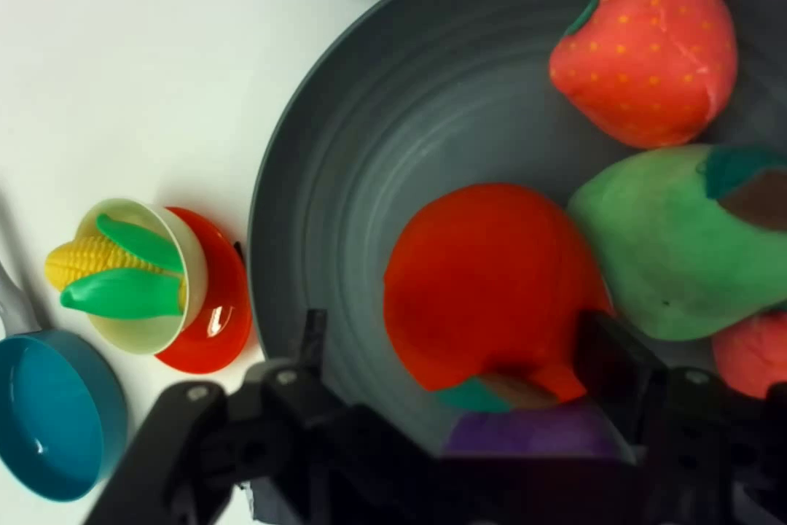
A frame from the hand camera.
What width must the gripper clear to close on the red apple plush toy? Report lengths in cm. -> 7
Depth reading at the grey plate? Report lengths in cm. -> 25
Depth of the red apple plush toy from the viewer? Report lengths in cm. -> 16
